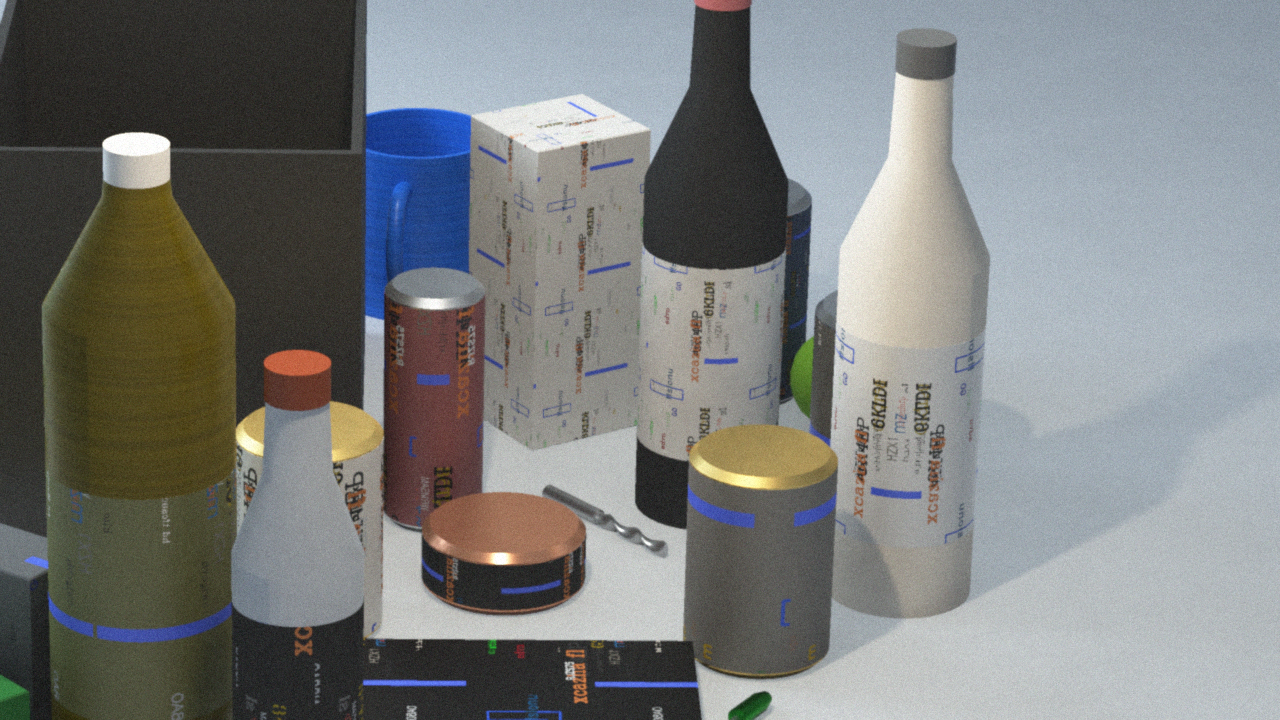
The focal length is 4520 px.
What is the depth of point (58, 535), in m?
2.081
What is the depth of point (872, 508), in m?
2.302
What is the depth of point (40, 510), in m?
2.367
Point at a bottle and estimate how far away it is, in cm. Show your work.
Pixel: (297, 563)
Edge pixels: (238, 535), (357, 535)
Apparent size = 357 - 238 = 119 px
Real size ≈ 5.3 cm
Distance from the camera = focal length × real size / apparent size = 4520 × 5.3 / 119 = 201.3 cm
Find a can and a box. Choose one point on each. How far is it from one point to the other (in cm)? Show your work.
Can: pixel (432, 392), depth ≈ 236.6 cm
Box: pixel (559, 266), depth ≈ 247.4 cm
Offset across the image ≈ 9.4 cm
Depth offset = 247.4 - 236.6 = 10.8 cm
Total distance = √(offset across the image² + depth offset²) = √(9.4² + 10.8²) = 14.3 cm
